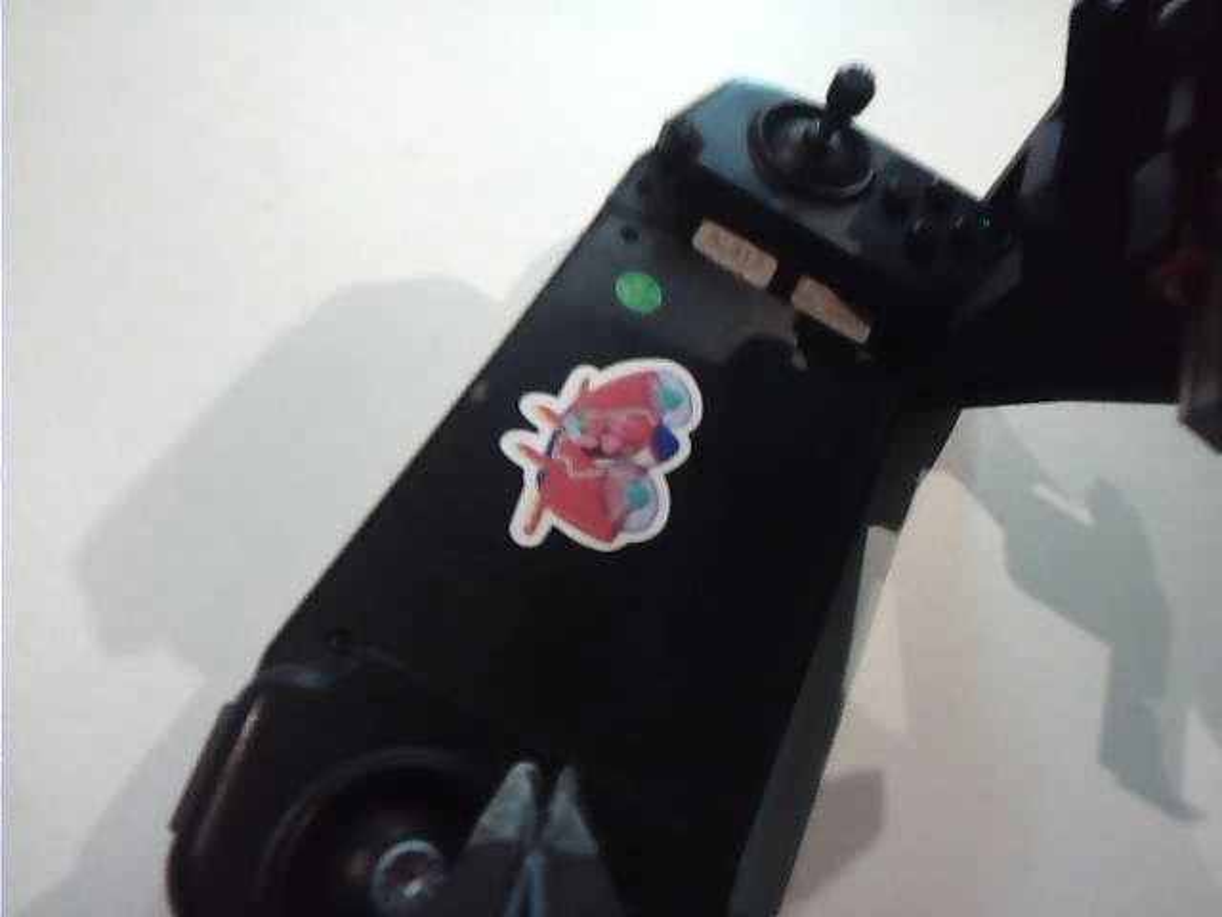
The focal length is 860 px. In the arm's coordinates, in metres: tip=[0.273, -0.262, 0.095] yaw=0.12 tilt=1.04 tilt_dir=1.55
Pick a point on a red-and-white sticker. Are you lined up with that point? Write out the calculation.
Red-and-white sticker: pixel (602, 451)
Where the gripper would land if lowered straight down: (479, 864)
Offset right in the image ~ 0.012 m
Offset up in the image ~ 0.067 m
Image right, in the arm's axes = (cos(yaw), sin(yaw)) = (cos(0.12), sin(0.12)) = (0.993, 0.120)
Image up, in the arm's axes = (-sin(yaw), cos(yaw)) = (-0.120, 0.993)
Move = offset right * image right + offset up * image up = 0.012 * (0.993, 0.120) + 0.067 * (-0.120, 0.993) = (0.004, 0.068) m
Goal = tip + move = (0.273, -0.262) + (0.004, 0.068) = (0.277, -0.194) m
Length of the move = sqrt(0.004**2 + 0.068**2) = 0.068 m
Lined up (within 0.02 m)? 0.068 >= 0.02, so no
